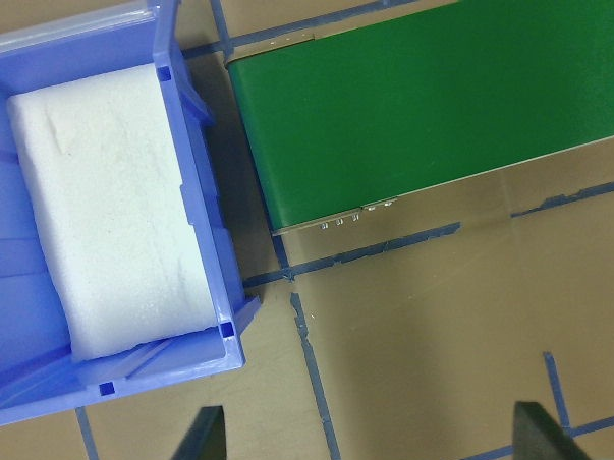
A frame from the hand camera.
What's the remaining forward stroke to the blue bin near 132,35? 270 millimetres.
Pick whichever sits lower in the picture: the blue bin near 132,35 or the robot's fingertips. The robot's fingertips.
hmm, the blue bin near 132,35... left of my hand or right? Left.
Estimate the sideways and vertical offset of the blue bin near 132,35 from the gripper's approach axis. Left by 182 millimetres and up by 213 millimetres.
